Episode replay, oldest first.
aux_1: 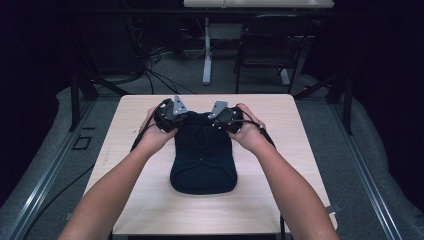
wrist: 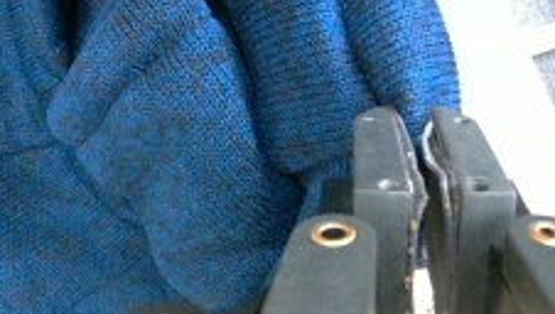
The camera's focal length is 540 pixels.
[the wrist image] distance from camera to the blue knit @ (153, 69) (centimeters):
14.3
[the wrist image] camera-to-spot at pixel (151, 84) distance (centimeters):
14.4
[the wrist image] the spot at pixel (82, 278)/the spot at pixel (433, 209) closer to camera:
spot at pixel (433, 209)
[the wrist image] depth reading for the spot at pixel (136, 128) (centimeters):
15.0
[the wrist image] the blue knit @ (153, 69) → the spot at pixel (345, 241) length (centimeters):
8.9
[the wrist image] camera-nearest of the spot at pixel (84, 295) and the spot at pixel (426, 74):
spot at pixel (426, 74)
